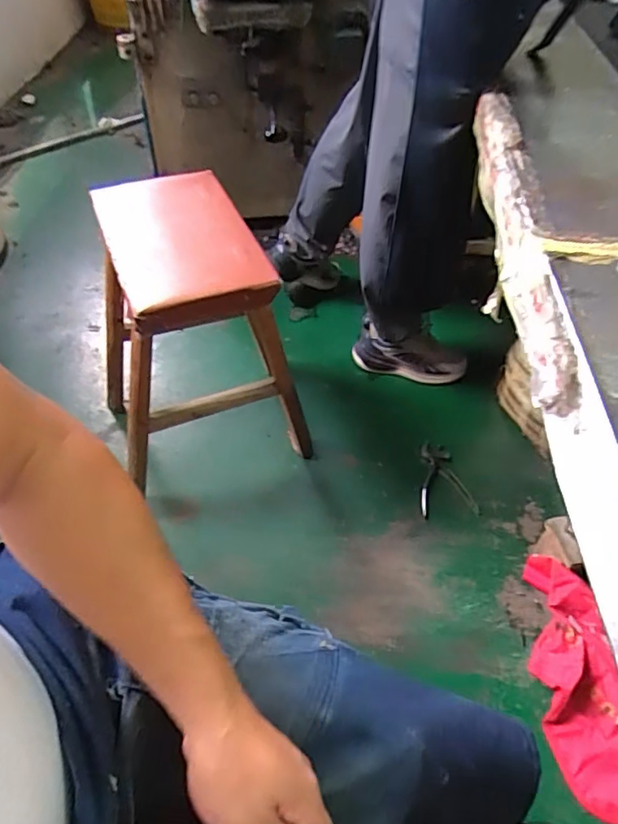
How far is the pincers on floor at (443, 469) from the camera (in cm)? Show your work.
Endpoints: (428, 442), (428, 519)
Physical size: about 16.7 cm
Size in pixels = 519 - 442 = 77 px
Focal length: about 570 px
Distance from the camera = focal length * physical size / size in pixels = 570 * 16.7 / 77 = 123.6 cm
